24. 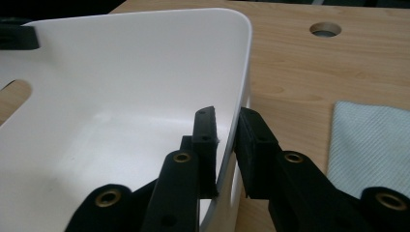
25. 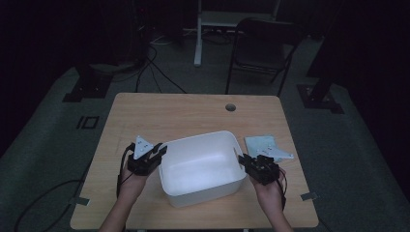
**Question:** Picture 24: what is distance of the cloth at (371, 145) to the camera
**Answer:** 219 mm

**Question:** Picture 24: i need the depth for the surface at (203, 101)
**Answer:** 257 mm

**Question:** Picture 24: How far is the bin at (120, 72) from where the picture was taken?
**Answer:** 263 mm

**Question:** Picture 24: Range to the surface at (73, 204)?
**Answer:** 238 mm

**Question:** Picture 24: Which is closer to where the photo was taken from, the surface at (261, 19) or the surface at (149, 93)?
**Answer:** the surface at (149, 93)

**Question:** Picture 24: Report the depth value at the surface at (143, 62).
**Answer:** 242 mm

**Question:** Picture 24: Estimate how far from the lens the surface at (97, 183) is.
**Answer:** 250 mm

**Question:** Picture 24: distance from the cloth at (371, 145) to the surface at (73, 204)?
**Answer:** 334 mm

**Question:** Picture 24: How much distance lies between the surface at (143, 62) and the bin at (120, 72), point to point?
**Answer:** 42 mm

